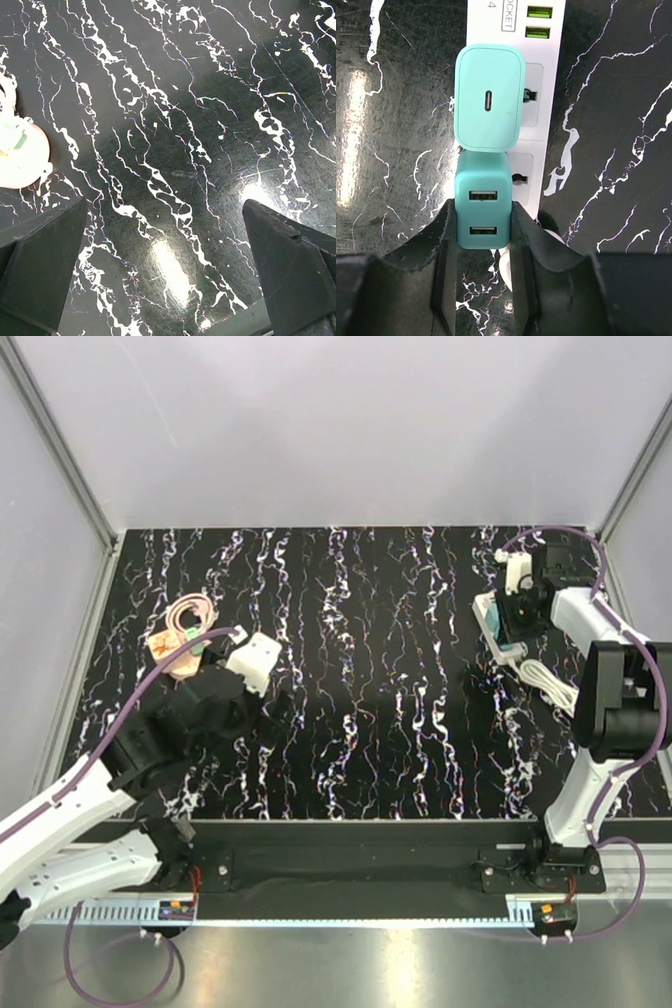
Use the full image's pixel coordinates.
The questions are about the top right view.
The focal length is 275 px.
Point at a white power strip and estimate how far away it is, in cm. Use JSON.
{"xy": [542, 77], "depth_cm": 14.5}
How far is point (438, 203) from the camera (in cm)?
20.6
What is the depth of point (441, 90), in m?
0.18
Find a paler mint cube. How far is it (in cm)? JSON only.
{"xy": [489, 98], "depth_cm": 10.9}
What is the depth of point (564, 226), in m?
0.21
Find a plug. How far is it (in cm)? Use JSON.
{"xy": [483, 206], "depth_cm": 12.2}
